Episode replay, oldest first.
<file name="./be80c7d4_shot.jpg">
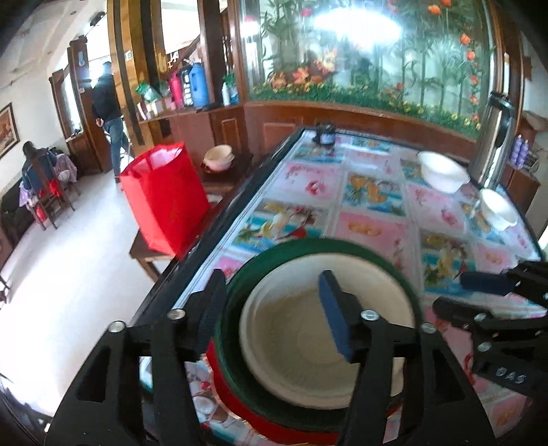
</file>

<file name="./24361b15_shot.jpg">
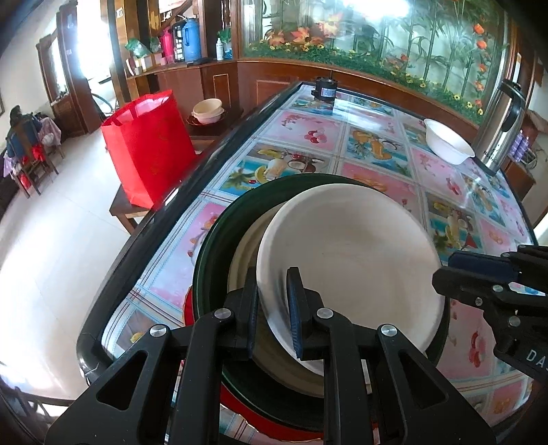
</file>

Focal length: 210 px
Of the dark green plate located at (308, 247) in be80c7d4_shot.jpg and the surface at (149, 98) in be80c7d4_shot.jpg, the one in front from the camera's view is the dark green plate located at (308, 247) in be80c7d4_shot.jpg.
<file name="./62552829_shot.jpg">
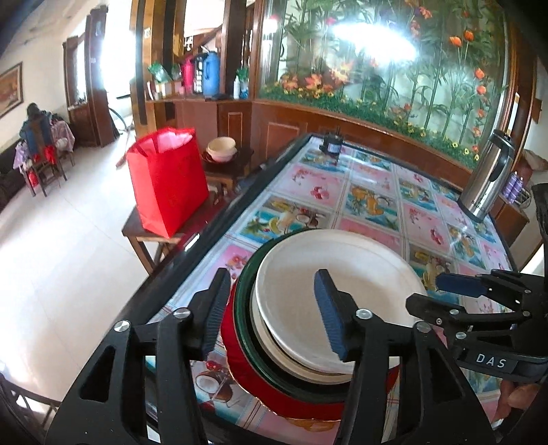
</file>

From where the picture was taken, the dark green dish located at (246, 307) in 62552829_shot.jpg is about 156 mm away.
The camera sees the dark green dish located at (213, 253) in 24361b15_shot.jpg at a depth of 128 mm.
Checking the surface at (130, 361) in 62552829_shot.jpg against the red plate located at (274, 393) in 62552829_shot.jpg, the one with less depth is the surface at (130, 361) in 62552829_shot.jpg.
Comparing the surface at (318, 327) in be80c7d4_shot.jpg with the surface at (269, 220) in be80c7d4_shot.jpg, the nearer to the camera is the surface at (318, 327) in be80c7d4_shot.jpg.
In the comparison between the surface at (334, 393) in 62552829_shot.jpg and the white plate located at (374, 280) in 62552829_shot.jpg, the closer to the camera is the surface at (334, 393) in 62552829_shot.jpg.
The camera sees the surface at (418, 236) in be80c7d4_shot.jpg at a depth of 288 mm.
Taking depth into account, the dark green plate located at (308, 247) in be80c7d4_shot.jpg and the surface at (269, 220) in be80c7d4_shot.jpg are 156 mm apart.
